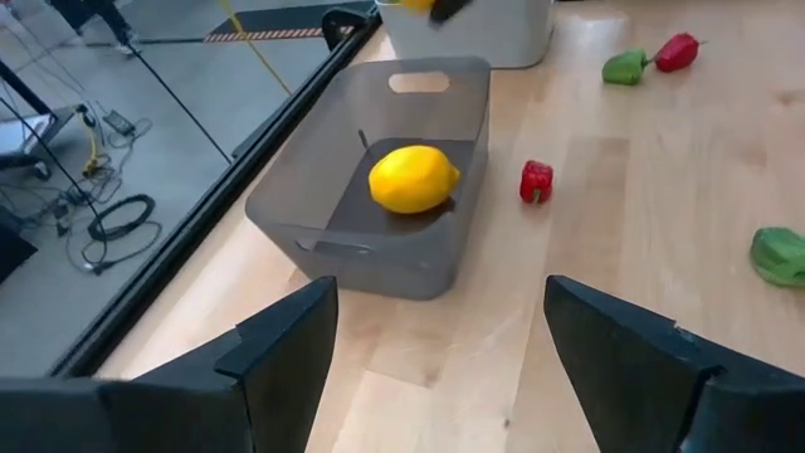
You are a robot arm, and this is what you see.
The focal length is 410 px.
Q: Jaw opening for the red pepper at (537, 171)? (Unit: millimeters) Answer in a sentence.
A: Measured across, the red pepper at (537, 171) comes to 22mm.
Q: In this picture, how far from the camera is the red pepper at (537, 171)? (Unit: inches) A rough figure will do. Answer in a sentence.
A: The red pepper at (537, 171) has a depth from the camera of 12in.
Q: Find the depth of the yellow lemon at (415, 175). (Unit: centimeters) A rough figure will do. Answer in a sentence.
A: The estimated depth of the yellow lemon at (415, 175) from the camera is 30cm.
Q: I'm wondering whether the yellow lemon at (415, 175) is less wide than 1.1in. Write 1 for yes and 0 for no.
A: 0
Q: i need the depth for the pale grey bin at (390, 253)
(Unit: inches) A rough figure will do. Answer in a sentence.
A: The pale grey bin at (390, 253) appears at a camera distance of 10in.
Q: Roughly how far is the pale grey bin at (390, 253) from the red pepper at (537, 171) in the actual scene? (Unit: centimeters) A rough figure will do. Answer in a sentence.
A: distance from the pale grey bin at (390, 253) to the red pepper at (537, 171) is roughly 14cm
